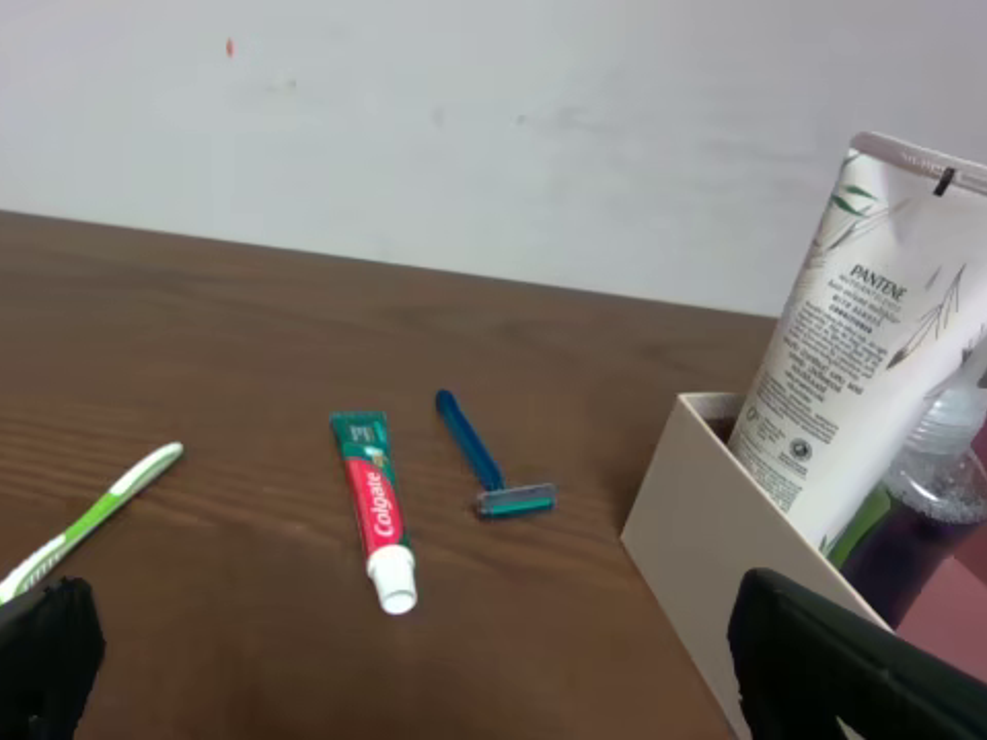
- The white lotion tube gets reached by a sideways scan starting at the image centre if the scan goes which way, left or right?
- right
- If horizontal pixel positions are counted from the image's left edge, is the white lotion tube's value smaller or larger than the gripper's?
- larger
